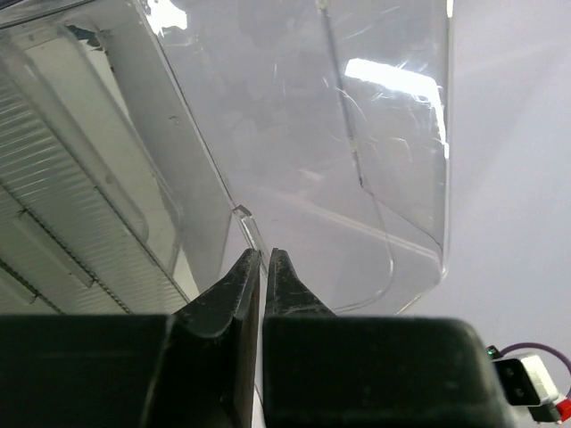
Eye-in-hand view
distance camera pixel 481,141
(in inches) Digits only.
=> 23.5
does pixel 45,167 sit further than 10 in away from the lens
Yes or no?
=> no
distance camera pixel 244,155
(in inches) Digits only.
=> 9.7
What distance separates pixel 332,187 from the camera? (in inches) Digits only.
=> 10.4
